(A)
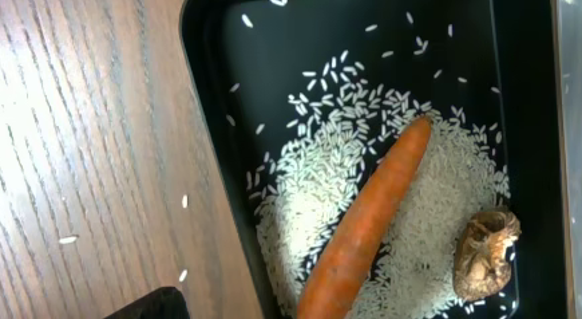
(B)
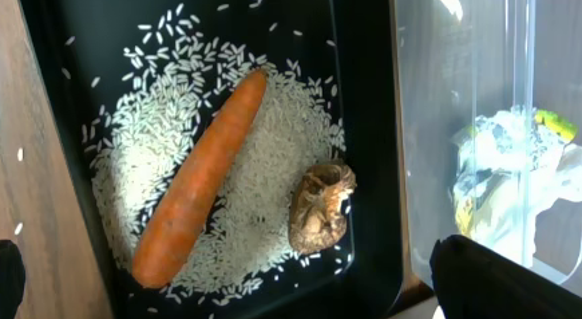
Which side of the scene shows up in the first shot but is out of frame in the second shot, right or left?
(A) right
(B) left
B
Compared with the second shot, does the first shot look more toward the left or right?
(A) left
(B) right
A
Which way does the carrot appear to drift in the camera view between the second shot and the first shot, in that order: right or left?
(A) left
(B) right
B
